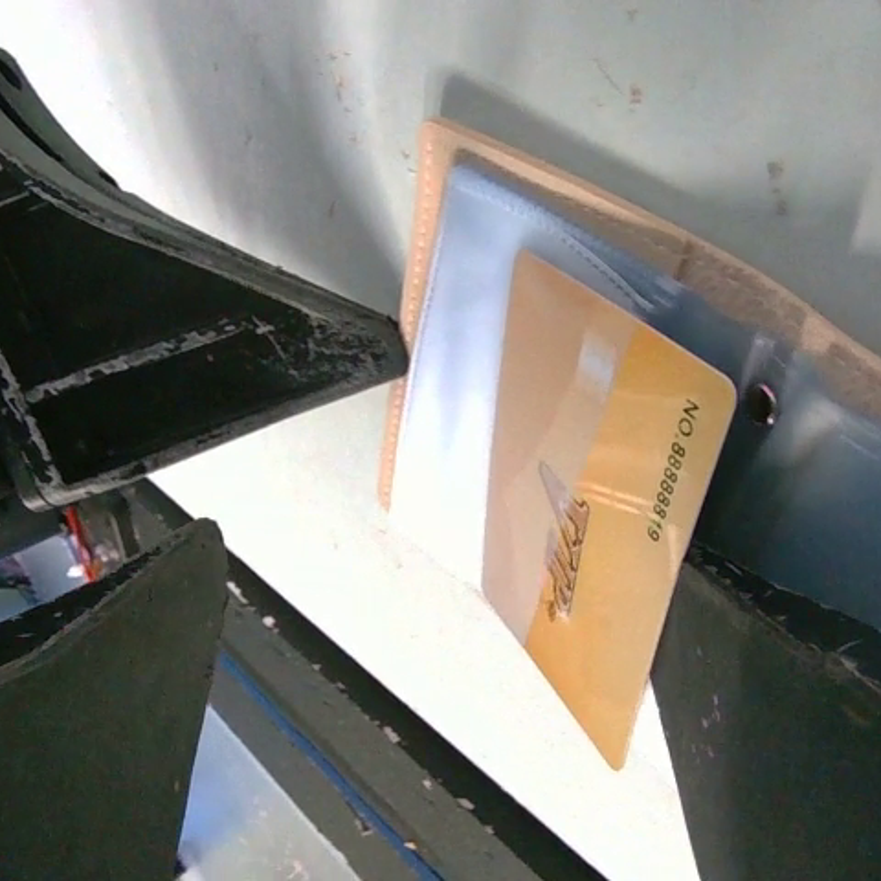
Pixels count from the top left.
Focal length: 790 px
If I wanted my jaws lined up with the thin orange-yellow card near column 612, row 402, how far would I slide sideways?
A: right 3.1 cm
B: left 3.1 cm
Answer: A
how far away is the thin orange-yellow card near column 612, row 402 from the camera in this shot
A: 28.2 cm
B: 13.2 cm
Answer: B
